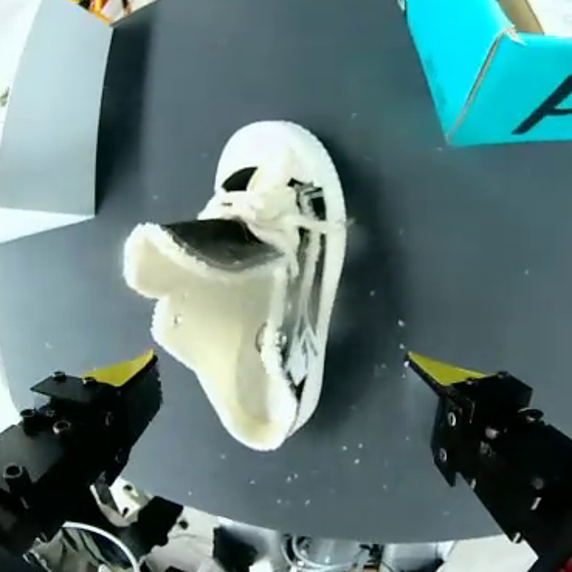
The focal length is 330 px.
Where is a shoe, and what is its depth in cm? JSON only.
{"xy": [253, 272], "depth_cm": 15.6}
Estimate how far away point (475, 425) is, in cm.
6.1
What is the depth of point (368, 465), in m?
0.247
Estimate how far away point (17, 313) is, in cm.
43.0
